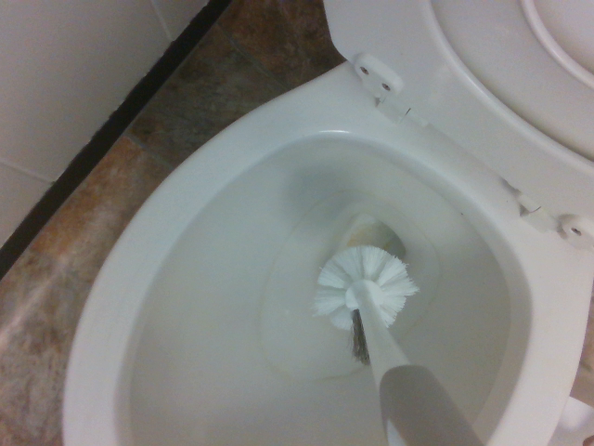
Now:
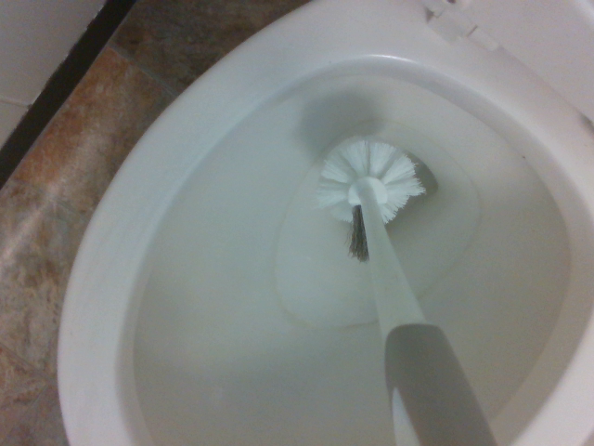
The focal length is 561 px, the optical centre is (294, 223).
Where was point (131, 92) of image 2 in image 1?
[141, 174]
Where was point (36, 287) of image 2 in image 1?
[40, 354]
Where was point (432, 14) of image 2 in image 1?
[378, 100]
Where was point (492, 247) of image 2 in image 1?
[452, 303]
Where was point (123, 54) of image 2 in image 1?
[137, 142]
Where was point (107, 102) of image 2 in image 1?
[119, 183]
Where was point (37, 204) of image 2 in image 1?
[48, 274]
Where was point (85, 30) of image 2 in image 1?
[105, 120]
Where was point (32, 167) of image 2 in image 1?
[48, 239]
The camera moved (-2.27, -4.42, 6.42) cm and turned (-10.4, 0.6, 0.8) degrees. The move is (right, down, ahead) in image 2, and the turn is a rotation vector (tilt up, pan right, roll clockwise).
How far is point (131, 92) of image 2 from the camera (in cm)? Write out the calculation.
Match in image 1: (141, 174)
Lens distortion: small
With the camera's turn undone = (141, 174) rotated by (10.4, -0.6, -0.8) degrees = (128, 71)
Shift in y = 71 - 92 = -21 px
Pixels from centre = 71 - 223 = -152 px
Depth = (focal length * move down - pixels from centre * move ahead) / shift = (561 * (-4.42) - (-152) * 6.42) / (-21) = (-2479.62 - (-975.84)) / (-21) = -1503.78 / (-21) = 71.6 cm
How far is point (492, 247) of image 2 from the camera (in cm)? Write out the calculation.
Match in image 1: (452, 303)
Lens distortion: small
With the camera's turn undone = (452, 303) rotated by (10.4, -0.6, -0.8) degrees = (445, 198)
Shift in y = 198 - 247 = -49 px
Pixels from centre = 198 - 223 = -25 px
Depth = (focal length * move down - pixels from centre * move ahead) / shift = (561 * (-4.42) - (-25) * 6.42) / (-49) = (-2479.62 - (-160.5)) / (-49) = -2319.12 / (-49) = 47.3 cm
